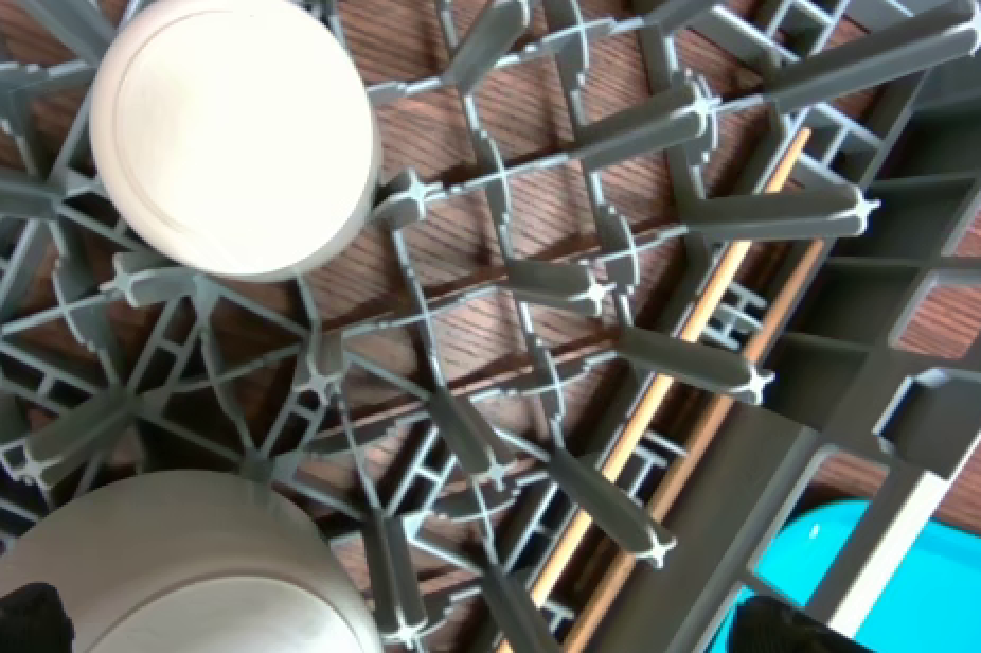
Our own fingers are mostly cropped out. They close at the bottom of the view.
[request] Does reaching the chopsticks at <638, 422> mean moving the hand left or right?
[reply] Right
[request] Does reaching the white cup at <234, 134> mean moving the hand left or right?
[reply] Left
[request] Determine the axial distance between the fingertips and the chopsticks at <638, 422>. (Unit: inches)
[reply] 6.0 inches
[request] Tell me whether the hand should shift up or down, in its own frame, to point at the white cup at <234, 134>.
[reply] Up
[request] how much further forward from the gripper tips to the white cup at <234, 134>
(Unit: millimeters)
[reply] 73 millimeters
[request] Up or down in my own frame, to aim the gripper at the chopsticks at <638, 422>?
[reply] Down
